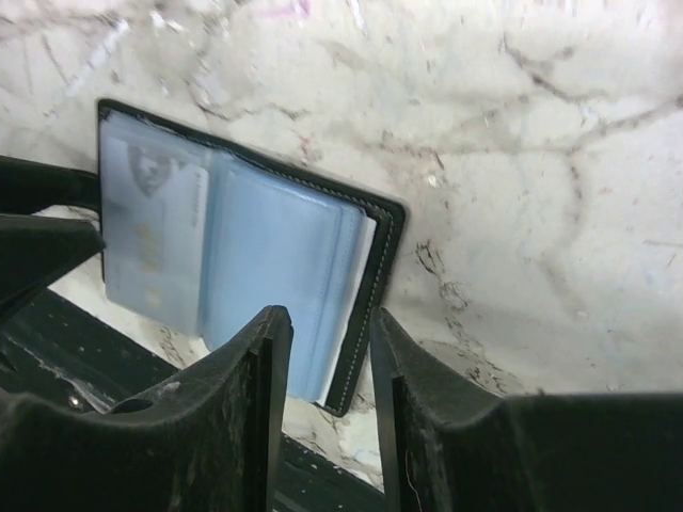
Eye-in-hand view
What's the depth to the point at x=453, y=102? Answer: Depth: 5.9 inches.
What depth does the camera see the point at x=544, y=293 at? Answer: About 6.1 inches from the camera.
Okay, the point at x=153, y=331 versus the point at x=201, y=203: which one's closer to the camera? Answer: The point at x=201, y=203.
From this vantage point, how far off is the point at x=43, y=371? Answer: It's about 13.0 inches away.
If you measured straight from the point at x=201, y=203 to the point at x=635, y=136 with a ruler, what would you get? Answer: Approximately 6.3 inches.
Give me the depth of the point at x=617, y=65. Answer: The camera is 5.0 inches from the point at x=617, y=65.
I need to know: is the point at x=635, y=136 over 2.6 inches from the camera? Answer: Yes
